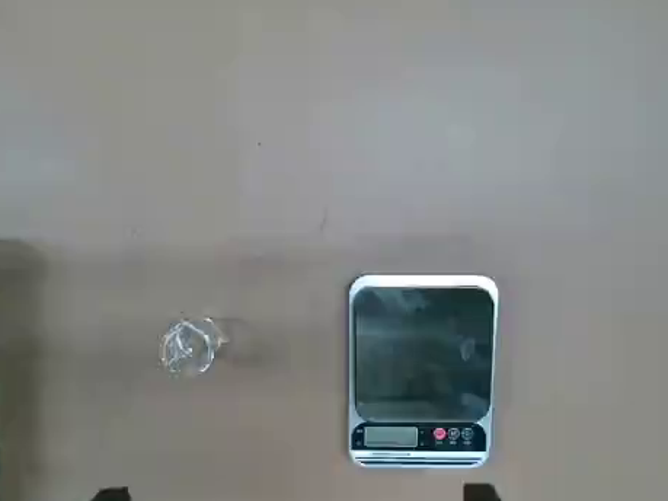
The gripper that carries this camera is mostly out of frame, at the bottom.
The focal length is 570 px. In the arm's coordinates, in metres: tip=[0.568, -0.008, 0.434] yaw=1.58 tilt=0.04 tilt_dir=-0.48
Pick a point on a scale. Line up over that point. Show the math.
Scale: at (421, 331)
Spot straight below the gripper: (335, 280)
Offset right in the image ≈ 0.085 m
Offset up in the image ≈ -0.049 m
Image right, in the arm's axes = (cos(yaw), sin(yaw)) = (cos(1.58), sin(1.58)) = (-0.009, 1.000)
Image up, in the arm's axes = (-sin(yaw), cos(yaw)) = (-1.000, -0.009)
Move = offset right × image right + offset up × image up = 0.085 × (-0.009, 1.000) + (-0.049) × (-1.000, -0.009) = (0.048, 0.085) m
Goal = tip + move = (0.568, -0.008) + (0.048, 0.085) = (0.616, 0.077) m
Distance to move = √(0.048² + 0.085²) = 0.098 m
Lined up to begin with (within 0.02 m)? 0.098 ≥ 0.02, so no
